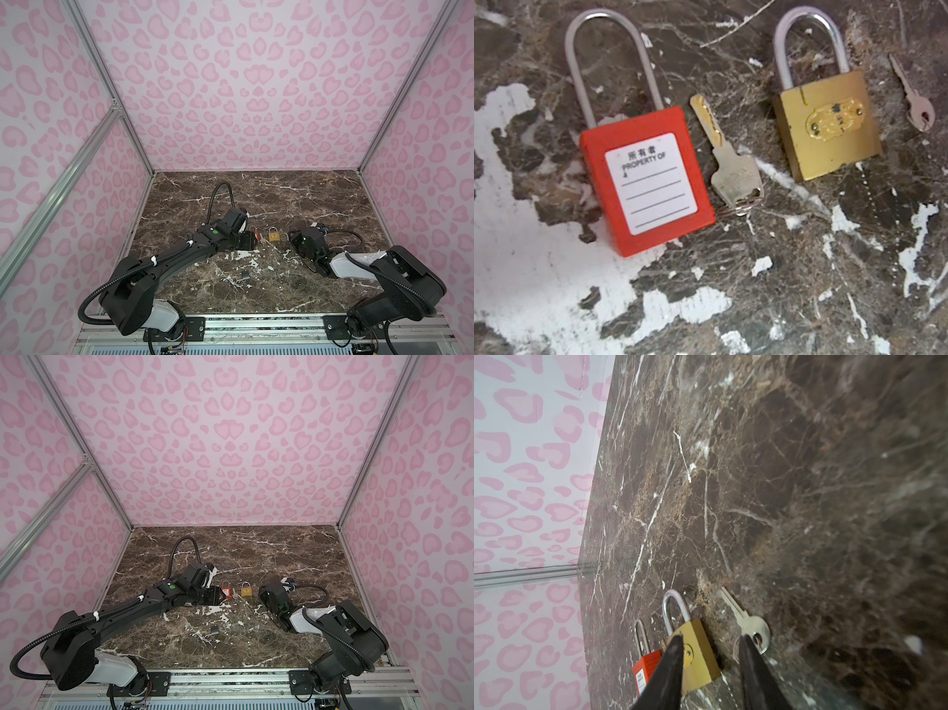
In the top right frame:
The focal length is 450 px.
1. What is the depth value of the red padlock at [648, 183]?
around 6.7 inches
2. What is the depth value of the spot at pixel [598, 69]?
around 7.4 inches
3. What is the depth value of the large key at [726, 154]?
around 7.9 inches
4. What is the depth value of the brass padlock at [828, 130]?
around 7.9 inches
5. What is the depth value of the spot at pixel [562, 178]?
around 7.1 inches
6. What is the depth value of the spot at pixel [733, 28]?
around 8.2 inches
